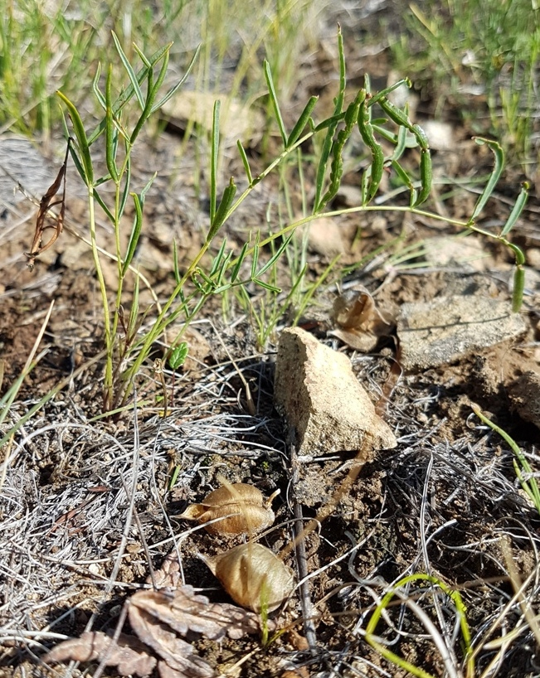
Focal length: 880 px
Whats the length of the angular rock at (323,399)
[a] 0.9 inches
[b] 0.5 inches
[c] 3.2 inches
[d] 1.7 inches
d
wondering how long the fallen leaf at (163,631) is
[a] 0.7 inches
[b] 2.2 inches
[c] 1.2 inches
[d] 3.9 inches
b
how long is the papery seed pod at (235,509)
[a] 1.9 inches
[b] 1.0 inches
b
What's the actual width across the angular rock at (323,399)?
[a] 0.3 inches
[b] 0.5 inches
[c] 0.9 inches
c
